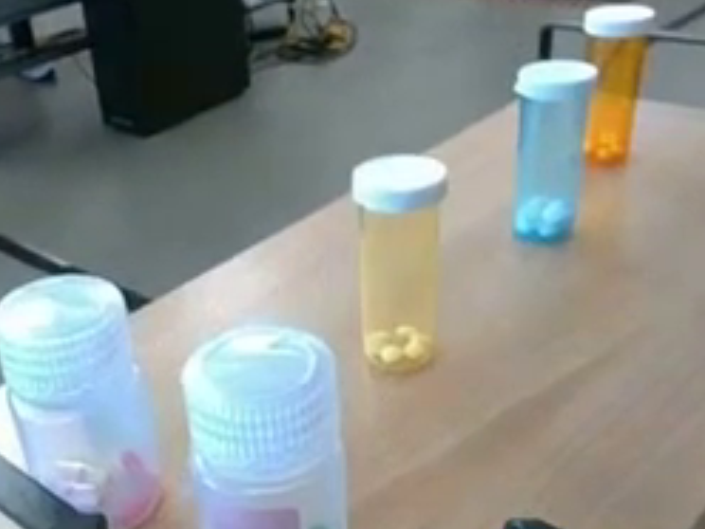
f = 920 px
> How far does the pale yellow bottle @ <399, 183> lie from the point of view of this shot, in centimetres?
Its depth is about 26.2 centimetres.
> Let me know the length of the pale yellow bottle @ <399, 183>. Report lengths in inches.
Best guess, 2.5 inches.
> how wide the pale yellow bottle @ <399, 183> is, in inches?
It measures about 0.9 inches.
